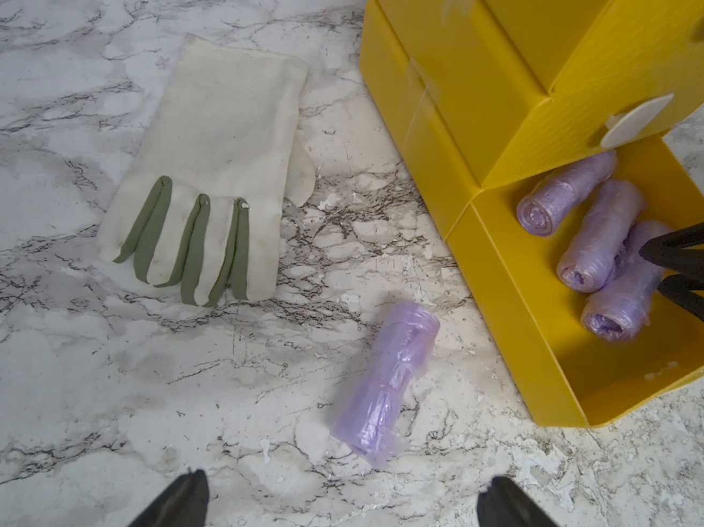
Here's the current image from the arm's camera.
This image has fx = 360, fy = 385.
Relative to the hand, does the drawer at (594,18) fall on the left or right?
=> right
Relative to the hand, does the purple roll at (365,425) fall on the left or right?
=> right
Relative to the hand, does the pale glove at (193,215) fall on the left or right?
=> left
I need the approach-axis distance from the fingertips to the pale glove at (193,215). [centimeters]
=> around 23.2cm
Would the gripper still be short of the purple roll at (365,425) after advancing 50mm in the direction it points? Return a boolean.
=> true
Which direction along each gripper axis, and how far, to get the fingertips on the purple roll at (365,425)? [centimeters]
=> right: 1.6cm, then down: 9.3cm, then forward: 10.8cm
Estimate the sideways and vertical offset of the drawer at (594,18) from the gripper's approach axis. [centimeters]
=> right: 10.4cm, then up: 11.3cm
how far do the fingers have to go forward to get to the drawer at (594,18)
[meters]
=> around 0.115m
